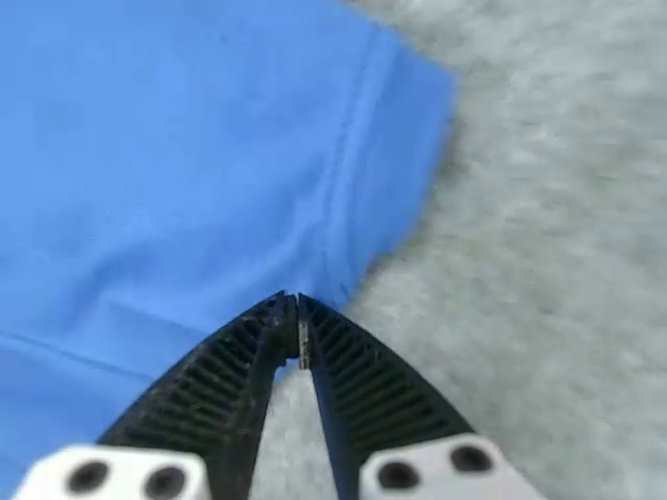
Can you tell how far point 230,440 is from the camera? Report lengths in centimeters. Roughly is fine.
Point 230,440 is at a depth of 8cm.
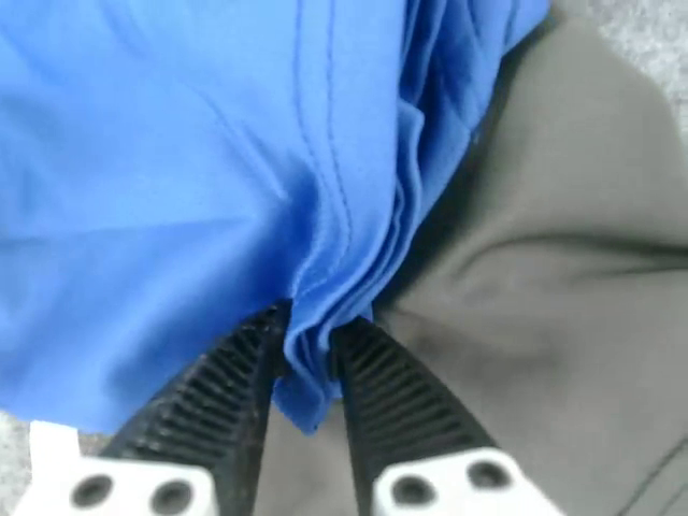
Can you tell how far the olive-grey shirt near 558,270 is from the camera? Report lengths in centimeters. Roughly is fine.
The olive-grey shirt near 558,270 is at a depth of 13cm.
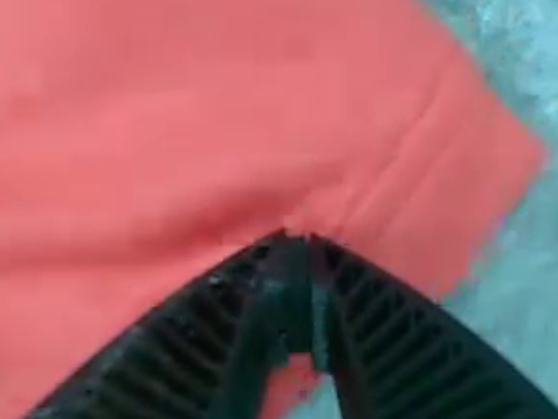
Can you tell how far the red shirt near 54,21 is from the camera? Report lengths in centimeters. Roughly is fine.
The red shirt near 54,21 is at a depth of 13cm.
